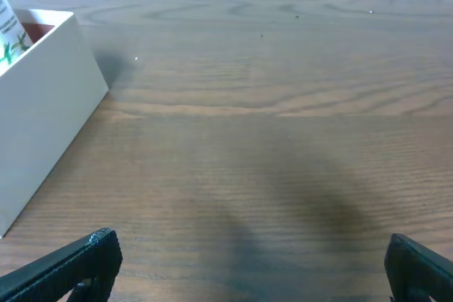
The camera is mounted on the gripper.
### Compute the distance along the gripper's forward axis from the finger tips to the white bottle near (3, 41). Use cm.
18.6

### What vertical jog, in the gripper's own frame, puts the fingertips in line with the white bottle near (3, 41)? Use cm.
up 6.0

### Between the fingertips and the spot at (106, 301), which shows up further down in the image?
the spot at (106, 301)

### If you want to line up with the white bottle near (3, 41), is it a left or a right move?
left

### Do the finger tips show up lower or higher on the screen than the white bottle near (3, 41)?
lower

